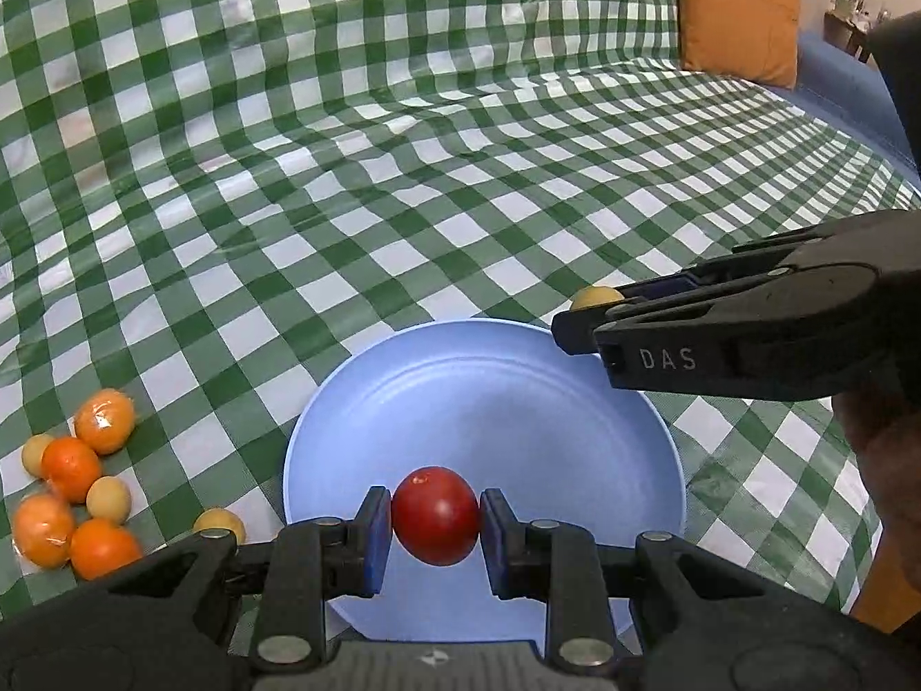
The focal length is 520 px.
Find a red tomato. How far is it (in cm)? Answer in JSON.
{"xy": [435, 508], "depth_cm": 14.1}
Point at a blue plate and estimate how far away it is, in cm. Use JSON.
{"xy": [485, 399], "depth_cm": 29.4}
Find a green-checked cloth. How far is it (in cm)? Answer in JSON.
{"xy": [197, 156], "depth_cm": 44.9}
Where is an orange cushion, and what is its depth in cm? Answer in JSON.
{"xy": [722, 44], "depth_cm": 78.4}
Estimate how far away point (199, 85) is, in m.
0.409
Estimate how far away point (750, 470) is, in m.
0.269
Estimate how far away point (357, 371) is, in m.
0.281
